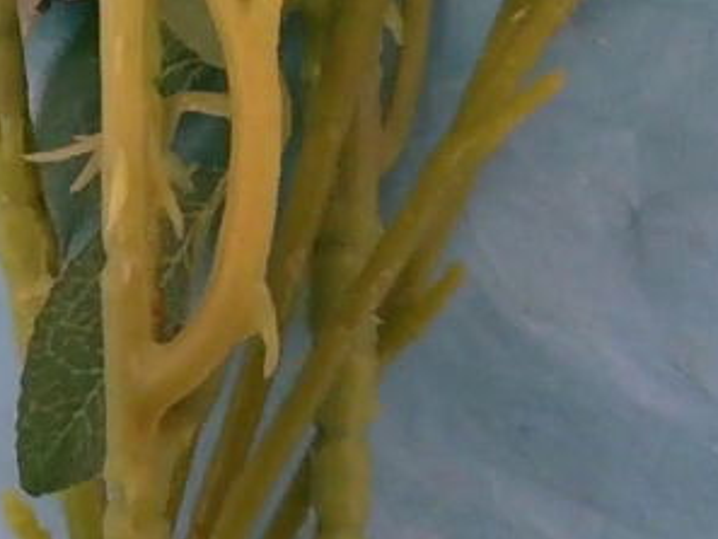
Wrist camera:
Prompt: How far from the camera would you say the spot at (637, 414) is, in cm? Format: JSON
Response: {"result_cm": 11.9}

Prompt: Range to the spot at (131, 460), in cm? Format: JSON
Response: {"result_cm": 8.5}

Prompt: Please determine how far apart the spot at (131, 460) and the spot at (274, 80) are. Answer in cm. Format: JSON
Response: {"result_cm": 3.4}

